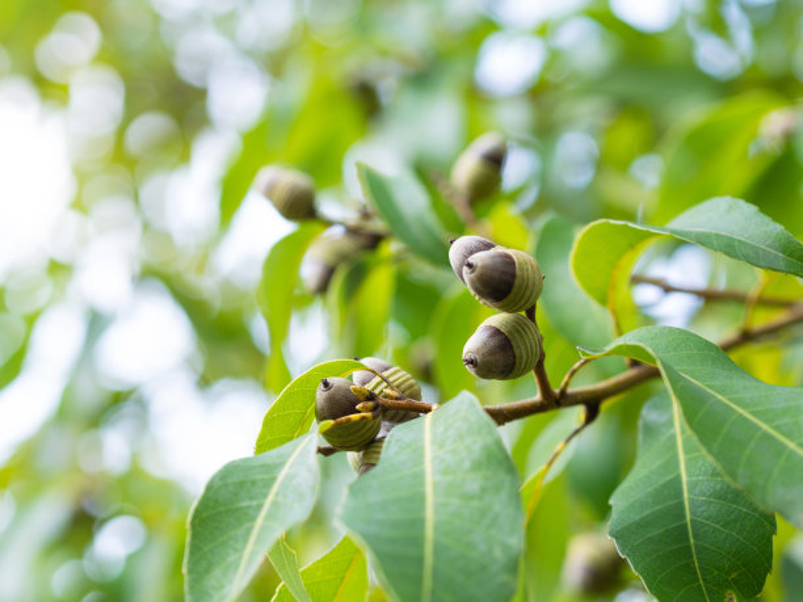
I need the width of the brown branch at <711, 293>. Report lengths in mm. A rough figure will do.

3 mm

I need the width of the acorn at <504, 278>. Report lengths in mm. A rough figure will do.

15 mm

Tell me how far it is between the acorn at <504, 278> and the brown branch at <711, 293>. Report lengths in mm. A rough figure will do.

131 mm

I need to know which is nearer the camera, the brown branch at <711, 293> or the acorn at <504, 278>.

the acorn

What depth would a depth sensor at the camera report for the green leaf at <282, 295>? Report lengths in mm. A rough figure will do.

335 mm

